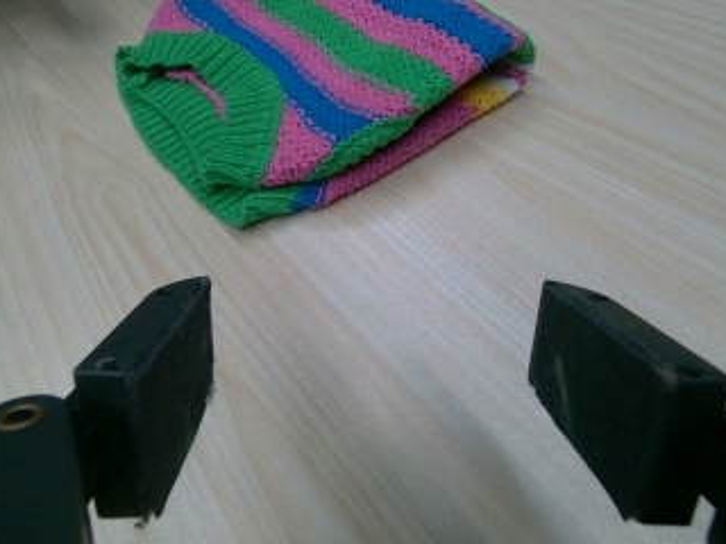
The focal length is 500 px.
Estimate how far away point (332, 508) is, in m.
0.121
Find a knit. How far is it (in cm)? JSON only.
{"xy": [289, 96], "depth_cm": 18.9}
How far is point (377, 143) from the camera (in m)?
0.165
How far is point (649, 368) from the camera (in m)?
0.066
